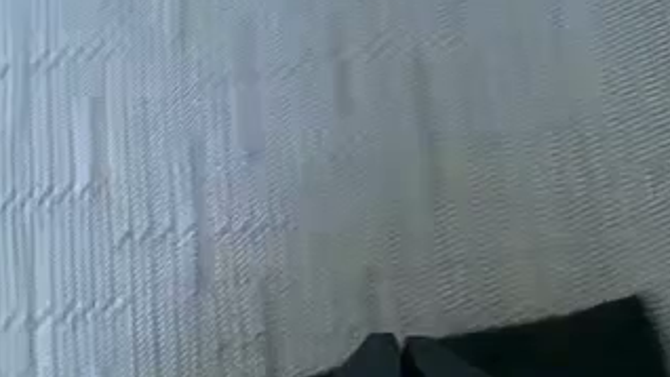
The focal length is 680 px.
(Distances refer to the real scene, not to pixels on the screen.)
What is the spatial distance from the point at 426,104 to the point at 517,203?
1.05 inches

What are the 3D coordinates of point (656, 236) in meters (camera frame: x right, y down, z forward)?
(0.060, 0.009, 0.126)

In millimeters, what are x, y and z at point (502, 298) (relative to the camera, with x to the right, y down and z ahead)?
(31, 21, 126)

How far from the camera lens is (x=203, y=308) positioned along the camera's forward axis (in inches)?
5.13

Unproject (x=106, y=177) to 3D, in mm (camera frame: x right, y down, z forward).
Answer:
(-47, -2, 140)

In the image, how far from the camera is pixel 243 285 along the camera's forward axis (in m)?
0.131

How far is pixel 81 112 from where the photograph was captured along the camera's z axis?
0.145 metres

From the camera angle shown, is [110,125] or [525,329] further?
[110,125]

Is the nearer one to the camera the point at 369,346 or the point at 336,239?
the point at 369,346

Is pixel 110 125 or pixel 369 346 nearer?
pixel 369 346

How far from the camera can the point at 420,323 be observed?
12.5 cm

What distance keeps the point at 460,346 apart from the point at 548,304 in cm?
1.8

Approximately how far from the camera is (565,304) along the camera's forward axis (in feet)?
0.408

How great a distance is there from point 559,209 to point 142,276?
82 millimetres

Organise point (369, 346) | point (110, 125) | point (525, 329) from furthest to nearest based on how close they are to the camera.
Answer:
point (110, 125) > point (525, 329) > point (369, 346)

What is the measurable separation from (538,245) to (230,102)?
0.068m

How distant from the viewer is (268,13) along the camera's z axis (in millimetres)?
147

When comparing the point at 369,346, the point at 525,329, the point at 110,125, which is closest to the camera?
the point at 369,346

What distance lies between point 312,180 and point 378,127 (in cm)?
1.7

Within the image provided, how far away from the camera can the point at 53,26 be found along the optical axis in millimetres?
152

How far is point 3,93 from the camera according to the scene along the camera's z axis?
0.486 ft

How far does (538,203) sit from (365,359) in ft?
0.182

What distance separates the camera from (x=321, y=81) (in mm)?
142
